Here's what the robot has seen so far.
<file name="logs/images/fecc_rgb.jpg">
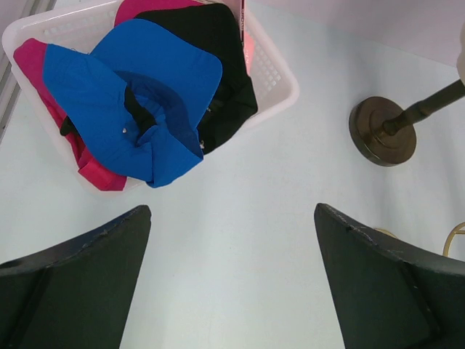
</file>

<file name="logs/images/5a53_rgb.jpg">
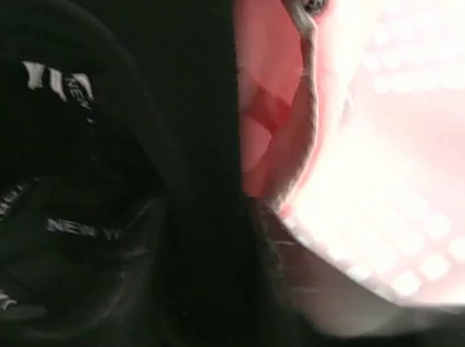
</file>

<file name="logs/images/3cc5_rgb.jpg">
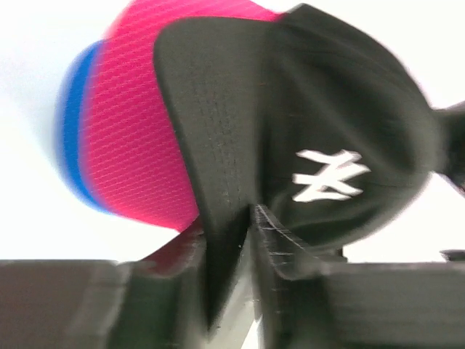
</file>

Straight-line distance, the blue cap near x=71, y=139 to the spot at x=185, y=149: 130 mm.
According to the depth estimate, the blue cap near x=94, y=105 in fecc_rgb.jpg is 300 mm from the camera.
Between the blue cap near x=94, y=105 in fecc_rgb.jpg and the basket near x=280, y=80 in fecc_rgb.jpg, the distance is 288 mm.
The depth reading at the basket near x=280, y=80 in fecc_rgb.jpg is 463 mm.
